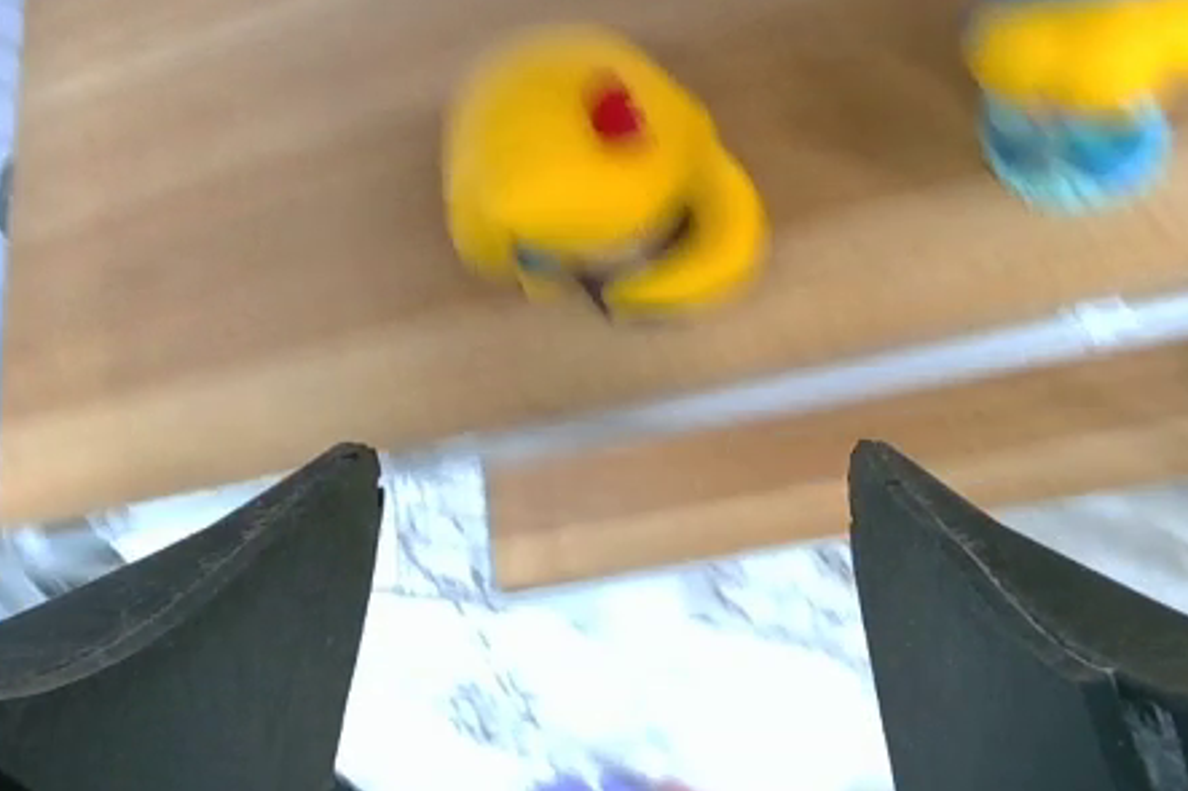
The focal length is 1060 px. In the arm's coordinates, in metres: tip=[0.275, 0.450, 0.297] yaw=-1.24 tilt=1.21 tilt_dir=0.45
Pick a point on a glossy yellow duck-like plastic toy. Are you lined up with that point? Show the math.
Glossy yellow duck-like plastic toy: pixel (1095, 22)
Going straight down, the gripper lands at: (665, 497)
Gap right in the image ≈ 0.069 m
Gap up in the image ≈ 0.044 m
Image right, in the arm's axes = (cos(yaw), sin(yaw)) = (cos(-1.24), sin(-1.24)) = (0.325, -0.946)
Image up, in the arm's axes = (-sin(yaw), cos(yaw)) = (0.946, 0.325)
Move = gap right × image right + gap up × image up = 0.069 × (0.325, -0.946) + 0.044 × (0.946, 0.325) = (0.064, -0.051) m
New position = tip + move = (0.275, 0.450) + (0.064, -0.051) = (0.339, 0.399) m
Distance to move = √(0.064² + (-0.051)²) = 0.082 m
Lined up (within 0.02 m)? 0.082 ≥ 0.02, so no
